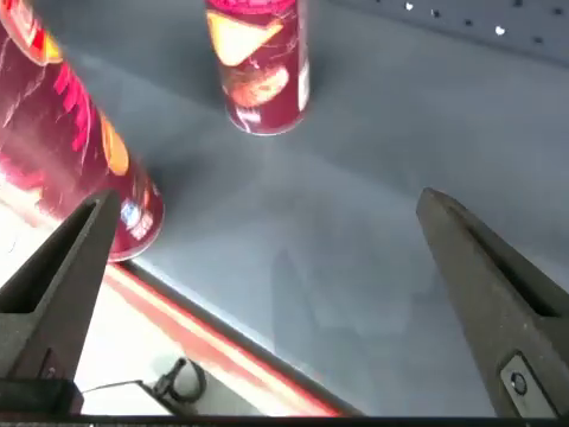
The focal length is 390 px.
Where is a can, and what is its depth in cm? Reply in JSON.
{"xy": [257, 27], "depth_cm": 20.9}
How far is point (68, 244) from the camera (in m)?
0.095
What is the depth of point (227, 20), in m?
0.211
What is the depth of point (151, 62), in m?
0.327
